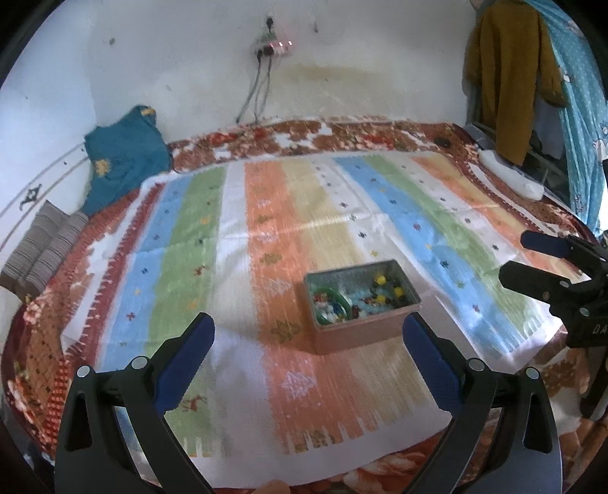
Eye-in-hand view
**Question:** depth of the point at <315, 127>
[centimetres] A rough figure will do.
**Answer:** The depth is 96 centimetres.

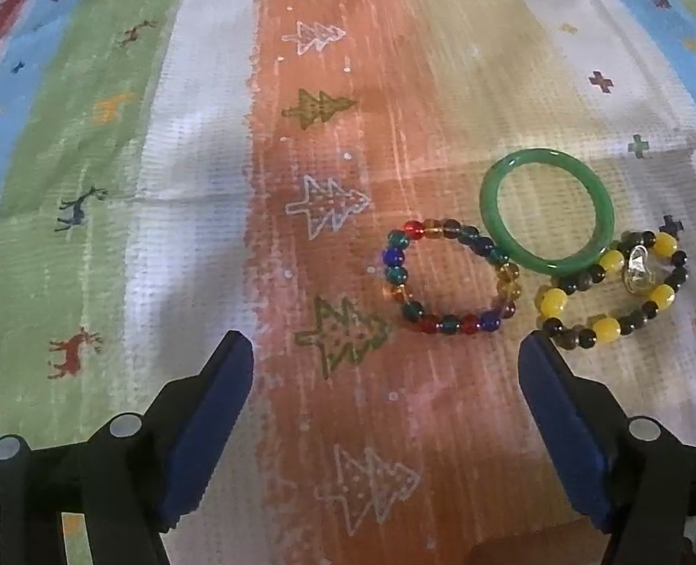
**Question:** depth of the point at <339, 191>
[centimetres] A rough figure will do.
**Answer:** The depth is 23 centimetres.

